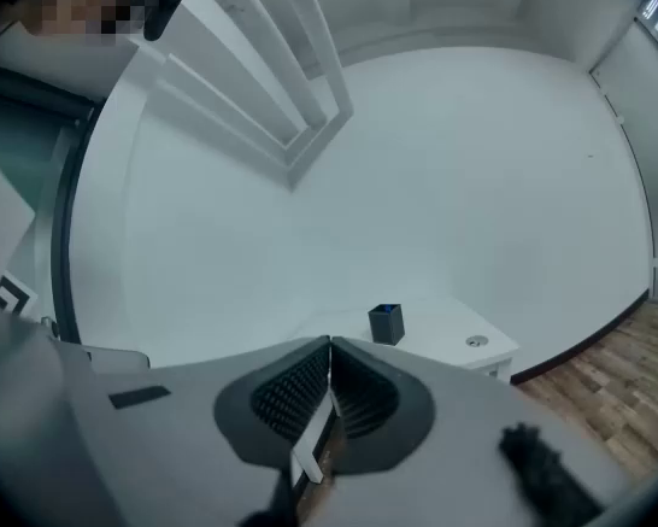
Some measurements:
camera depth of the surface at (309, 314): 1076 mm
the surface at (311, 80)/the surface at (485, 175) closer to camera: the surface at (485, 175)
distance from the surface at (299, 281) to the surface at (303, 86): 1100 mm
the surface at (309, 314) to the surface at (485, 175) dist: 1304 mm
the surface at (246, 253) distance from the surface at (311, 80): 1478 mm
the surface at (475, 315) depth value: 613 mm
